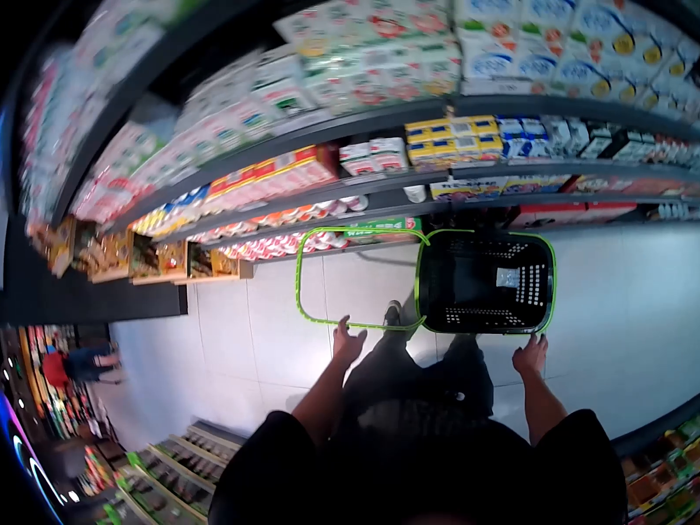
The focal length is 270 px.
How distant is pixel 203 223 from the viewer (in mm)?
867

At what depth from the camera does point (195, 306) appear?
177.1 centimetres

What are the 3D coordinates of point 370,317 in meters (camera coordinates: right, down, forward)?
(0.100, 0.284, 1.360)

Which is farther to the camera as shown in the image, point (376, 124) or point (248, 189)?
point (248, 189)

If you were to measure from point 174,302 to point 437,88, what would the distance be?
2127mm

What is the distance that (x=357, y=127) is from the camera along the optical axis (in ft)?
1.376

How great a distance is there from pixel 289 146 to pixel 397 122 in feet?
0.657

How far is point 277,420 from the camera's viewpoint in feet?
1.098

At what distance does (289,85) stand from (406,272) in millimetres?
1127

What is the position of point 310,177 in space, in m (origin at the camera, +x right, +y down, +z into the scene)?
(-0.098, -0.204, 0.625)

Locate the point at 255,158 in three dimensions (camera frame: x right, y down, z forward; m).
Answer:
(-0.195, -0.207, 0.494)

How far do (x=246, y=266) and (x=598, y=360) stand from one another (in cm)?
211.0

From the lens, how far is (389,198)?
943 millimetres

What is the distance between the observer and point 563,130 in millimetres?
366

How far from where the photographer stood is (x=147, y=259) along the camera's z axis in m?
1.090

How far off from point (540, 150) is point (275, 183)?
0.638m

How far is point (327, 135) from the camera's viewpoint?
441mm

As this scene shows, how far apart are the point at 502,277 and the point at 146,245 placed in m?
1.659

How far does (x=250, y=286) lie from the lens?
1654 millimetres
